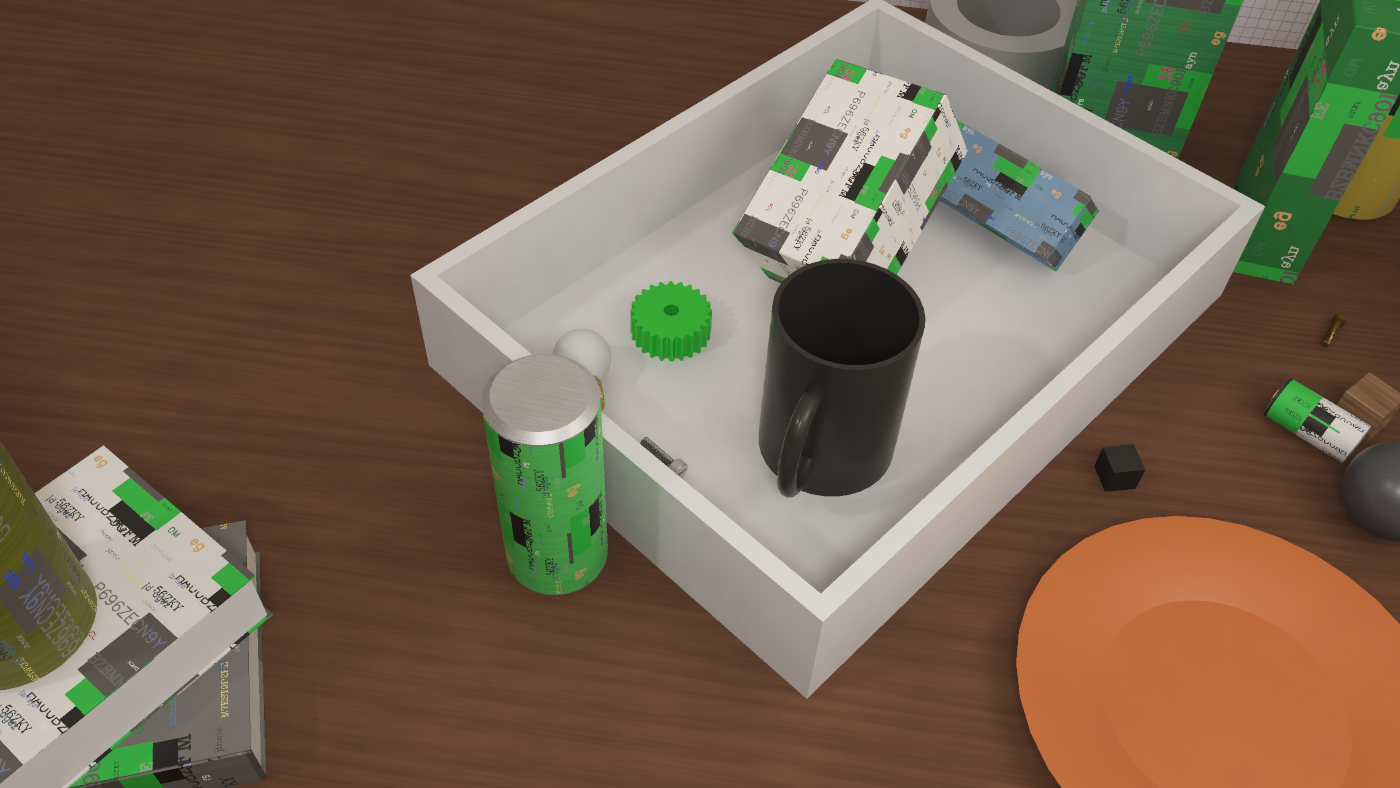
the box at pixel column 854, row 175 distance from the can at pixel column 548, row 471 ... 0.274 meters
the can at pixel column 548, row 471 width estimate ... 0.050 meters
width of the gear ... 0.047 meters
line length the block at pixel column 1119, row 467 to the gear at pixel column 671, row 321 ... 0.266 meters
